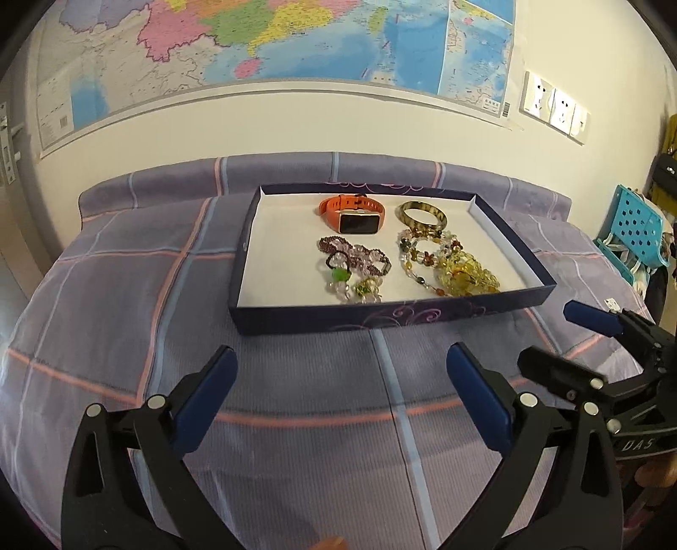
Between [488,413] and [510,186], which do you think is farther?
[510,186]

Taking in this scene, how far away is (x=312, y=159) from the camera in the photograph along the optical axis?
13.59 inches

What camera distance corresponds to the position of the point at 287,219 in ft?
0.918

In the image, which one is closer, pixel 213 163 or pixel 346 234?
pixel 346 234

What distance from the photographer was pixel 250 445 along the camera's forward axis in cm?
11.7

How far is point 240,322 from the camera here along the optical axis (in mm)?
161

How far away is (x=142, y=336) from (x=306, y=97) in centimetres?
34.3

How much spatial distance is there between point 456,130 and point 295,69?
0.267 m

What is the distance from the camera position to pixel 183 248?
0.761 feet

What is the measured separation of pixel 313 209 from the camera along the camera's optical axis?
0.986 feet

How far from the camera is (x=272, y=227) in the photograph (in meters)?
0.267

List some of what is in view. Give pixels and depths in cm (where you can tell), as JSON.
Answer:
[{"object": "plaid bedspread", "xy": [296, 444], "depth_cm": 12.2}, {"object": "orange watch", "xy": [353, 213], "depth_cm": 25.6}, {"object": "wall map", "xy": [275, 37]}, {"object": "mottled bangle", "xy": [422, 213]}, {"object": "dark blue tray", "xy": [381, 320], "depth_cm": 17.9}]

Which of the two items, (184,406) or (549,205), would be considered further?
(549,205)

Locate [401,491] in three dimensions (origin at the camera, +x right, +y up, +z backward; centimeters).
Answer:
(3.3, -12.1, -10.3)

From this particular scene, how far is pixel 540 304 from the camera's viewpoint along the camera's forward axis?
0.707 ft

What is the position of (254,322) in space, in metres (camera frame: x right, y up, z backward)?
(-0.057, -0.032, -0.162)

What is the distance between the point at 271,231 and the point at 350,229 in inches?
3.21

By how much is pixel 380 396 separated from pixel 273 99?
0.367 meters
